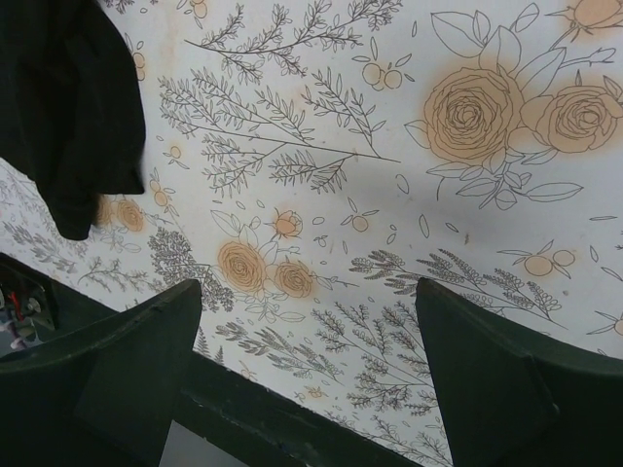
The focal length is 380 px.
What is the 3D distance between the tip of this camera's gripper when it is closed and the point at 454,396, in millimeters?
64

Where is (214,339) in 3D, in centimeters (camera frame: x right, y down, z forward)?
(-8.0, 8.4, 31.5)

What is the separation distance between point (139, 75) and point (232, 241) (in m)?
0.120

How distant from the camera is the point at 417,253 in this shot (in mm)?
204

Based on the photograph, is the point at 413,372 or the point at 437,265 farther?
the point at 413,372

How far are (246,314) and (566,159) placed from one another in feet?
0.719

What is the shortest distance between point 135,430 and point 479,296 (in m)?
0.169

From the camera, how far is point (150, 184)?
274 mm

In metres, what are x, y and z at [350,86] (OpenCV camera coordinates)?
(0.019, -0.073, 0.184)

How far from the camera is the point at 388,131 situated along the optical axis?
0.606 feet

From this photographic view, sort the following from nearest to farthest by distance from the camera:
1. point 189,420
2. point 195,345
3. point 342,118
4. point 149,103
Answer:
point 342,118
point 149,103
point 195,345
point 189,420

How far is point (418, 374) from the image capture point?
9.31 inches

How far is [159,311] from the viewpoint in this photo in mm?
106

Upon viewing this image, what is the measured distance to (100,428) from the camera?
7.8cm

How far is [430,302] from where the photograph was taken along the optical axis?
0.427 ft

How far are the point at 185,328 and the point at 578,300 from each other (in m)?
0.174

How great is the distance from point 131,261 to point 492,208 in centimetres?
27.9

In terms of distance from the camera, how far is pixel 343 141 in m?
0.197

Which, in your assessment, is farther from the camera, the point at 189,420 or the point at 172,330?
the point at 189,420

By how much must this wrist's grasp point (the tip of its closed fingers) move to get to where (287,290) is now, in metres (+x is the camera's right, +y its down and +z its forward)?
(-0.015, 0.016, 0.107)

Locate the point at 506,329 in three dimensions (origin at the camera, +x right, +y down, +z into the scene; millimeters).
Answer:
(48, 22, 93)

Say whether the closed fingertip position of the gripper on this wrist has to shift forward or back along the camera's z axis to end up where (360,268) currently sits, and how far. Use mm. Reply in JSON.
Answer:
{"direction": "forward", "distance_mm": 74}

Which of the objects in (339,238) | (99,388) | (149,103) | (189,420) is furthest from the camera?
(189,420)

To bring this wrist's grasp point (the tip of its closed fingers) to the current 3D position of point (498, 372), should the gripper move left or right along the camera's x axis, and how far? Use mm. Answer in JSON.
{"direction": "right", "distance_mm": 42}

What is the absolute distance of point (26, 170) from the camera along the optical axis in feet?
1.062

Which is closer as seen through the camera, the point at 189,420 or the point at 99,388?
the point at 99,388

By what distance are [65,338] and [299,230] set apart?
15.5cm
